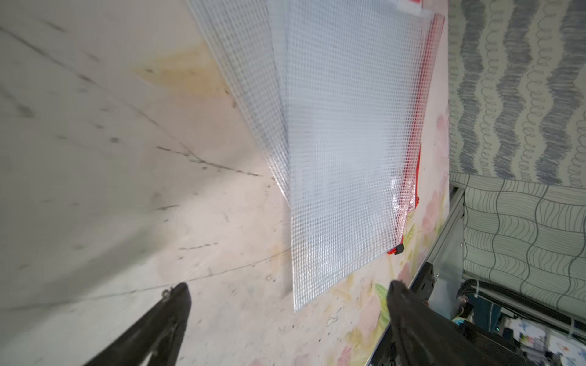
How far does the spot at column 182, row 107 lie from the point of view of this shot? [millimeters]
Estimated at 104 mm.

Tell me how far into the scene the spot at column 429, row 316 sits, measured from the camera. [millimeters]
72 mm or so.

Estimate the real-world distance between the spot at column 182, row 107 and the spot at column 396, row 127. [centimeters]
My estimate is 21.7 cm.

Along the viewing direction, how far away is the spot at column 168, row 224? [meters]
Roughly 0.109 m from the viewpoint.

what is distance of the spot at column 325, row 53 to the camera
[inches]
Close to 5.9 in.

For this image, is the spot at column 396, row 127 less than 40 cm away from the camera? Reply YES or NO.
YES

